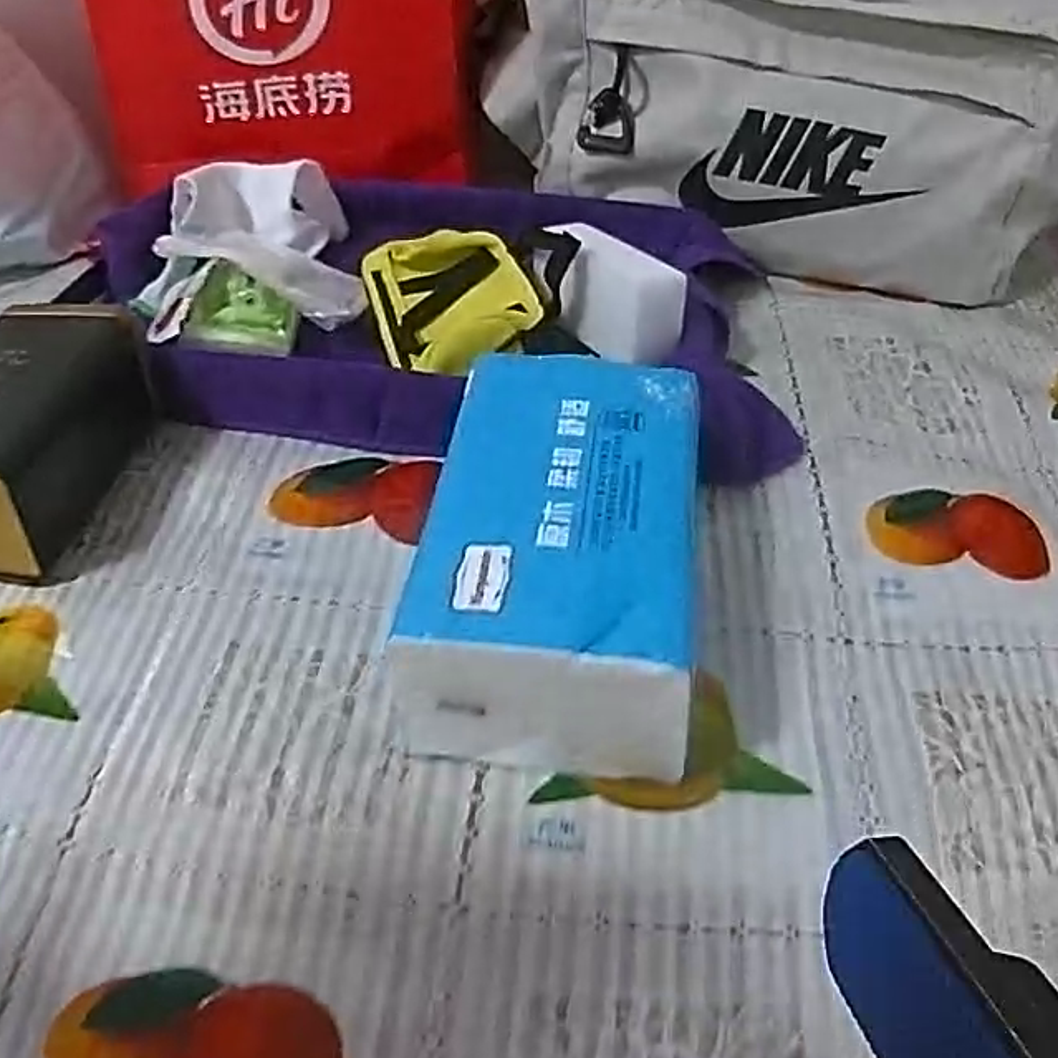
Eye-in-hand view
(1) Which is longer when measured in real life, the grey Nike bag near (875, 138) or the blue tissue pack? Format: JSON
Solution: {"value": "grey Nike bag"}
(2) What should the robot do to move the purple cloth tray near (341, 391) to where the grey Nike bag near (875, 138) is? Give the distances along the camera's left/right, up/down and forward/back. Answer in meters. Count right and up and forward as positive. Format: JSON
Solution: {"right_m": 0.287, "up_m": 0.158, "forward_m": 0.046}
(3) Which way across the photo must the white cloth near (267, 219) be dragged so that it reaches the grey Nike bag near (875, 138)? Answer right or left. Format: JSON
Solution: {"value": "right"}
